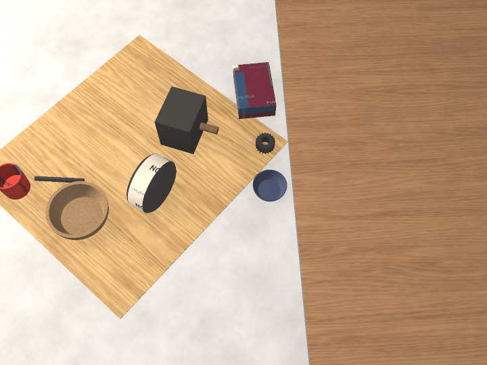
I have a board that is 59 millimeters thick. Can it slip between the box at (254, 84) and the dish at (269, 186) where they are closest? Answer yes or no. yes
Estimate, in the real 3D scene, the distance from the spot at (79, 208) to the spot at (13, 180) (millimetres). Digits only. 116
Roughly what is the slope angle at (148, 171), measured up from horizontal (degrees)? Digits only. 0
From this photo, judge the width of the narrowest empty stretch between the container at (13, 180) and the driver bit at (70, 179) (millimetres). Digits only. 8
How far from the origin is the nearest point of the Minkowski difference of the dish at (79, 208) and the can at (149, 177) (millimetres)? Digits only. 31
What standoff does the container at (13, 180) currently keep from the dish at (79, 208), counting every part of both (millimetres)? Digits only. 51
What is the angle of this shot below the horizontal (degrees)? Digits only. 64
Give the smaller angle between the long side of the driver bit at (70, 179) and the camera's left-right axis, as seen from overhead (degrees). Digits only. 3
